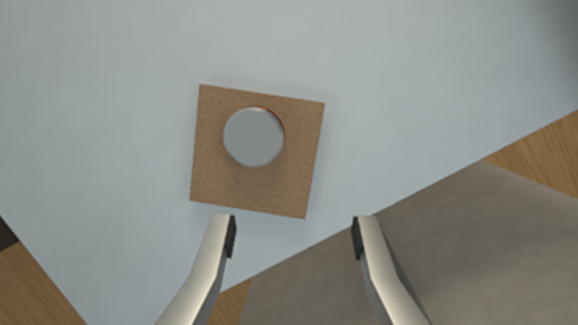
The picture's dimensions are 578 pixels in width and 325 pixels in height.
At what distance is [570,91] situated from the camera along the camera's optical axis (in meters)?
0.44

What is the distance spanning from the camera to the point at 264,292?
44.85 inches

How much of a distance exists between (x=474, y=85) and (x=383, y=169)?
0.18m

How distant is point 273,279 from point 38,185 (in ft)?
2.81

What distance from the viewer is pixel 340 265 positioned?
1.02 metres

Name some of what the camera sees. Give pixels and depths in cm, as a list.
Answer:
- can (254, 135): 42.4 cm
- box (255, 184): 47.9 cm

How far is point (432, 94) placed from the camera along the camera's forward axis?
0.46 m

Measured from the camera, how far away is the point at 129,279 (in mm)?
565

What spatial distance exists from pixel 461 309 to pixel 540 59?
1.648 ft

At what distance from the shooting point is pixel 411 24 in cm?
43.4

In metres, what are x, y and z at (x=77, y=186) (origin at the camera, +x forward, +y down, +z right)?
(0.527, 0.041, -0.361)

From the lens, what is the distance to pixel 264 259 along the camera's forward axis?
54.0 centimetres

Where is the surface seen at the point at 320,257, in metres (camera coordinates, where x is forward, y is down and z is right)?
(1.142, 0.349, 0.115)

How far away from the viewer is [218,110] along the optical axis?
1.489 feet
